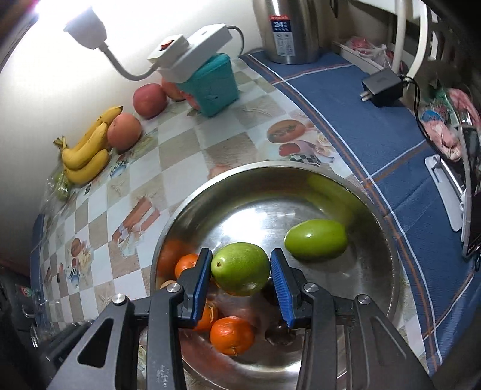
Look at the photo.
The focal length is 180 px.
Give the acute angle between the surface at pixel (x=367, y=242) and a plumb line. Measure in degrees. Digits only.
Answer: 31
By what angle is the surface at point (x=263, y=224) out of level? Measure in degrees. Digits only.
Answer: 3
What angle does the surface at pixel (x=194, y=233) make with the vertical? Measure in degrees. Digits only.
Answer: 43
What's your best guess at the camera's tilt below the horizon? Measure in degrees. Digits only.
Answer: 62
